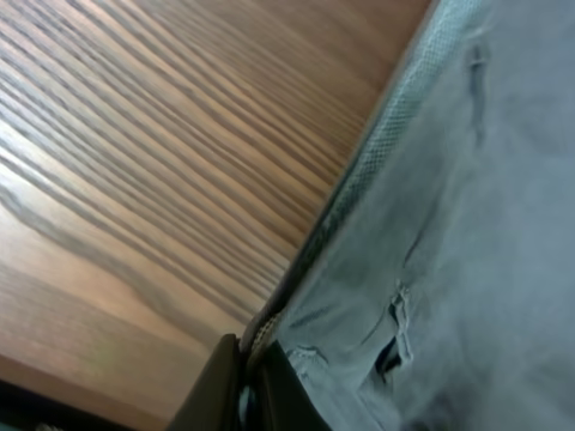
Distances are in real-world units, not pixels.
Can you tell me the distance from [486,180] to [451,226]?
3.2cm

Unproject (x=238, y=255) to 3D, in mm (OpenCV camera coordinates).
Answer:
(-28, 22, 217)

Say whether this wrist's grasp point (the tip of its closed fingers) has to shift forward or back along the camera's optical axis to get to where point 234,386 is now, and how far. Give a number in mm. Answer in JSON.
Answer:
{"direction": "back", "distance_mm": 26}

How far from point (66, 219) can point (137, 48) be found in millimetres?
93

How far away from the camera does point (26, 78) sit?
16.1 cm

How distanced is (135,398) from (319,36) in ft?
0.802

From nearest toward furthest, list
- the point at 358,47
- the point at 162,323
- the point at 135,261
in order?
the point at 358,47, the point at 135,261, the point at 162,323

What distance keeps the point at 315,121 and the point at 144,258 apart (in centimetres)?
11.6

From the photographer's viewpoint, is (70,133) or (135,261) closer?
(70,133)

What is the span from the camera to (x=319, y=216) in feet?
0.701

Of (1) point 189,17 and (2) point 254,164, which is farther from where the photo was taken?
(2) point 254,164

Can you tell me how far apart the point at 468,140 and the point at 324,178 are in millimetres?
83

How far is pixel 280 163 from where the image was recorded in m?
0.198

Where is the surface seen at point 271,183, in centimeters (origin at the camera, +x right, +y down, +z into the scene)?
(-0.9, -1.6, 20.2)

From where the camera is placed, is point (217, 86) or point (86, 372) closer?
point (217, 86)

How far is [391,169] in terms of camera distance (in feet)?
0.706

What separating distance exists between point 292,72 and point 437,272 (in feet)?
0.503

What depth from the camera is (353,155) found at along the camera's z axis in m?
0.203

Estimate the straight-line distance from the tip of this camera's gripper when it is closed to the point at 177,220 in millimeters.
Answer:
121

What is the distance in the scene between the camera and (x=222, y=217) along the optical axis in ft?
0.672

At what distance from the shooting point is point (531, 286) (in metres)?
0.269

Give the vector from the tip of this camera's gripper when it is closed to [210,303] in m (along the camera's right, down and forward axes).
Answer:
(-0.036, 0.018, 0.132)

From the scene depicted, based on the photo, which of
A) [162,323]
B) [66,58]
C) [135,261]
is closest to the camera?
[66,58]

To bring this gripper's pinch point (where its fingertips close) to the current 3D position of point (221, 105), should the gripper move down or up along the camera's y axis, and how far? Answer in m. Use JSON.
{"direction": "up", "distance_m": 0.086}

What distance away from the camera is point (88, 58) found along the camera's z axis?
16.2 centimetres

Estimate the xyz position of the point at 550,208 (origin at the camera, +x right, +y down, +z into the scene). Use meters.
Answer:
(0.156, -0.004, 0.245)

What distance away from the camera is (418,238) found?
238mm
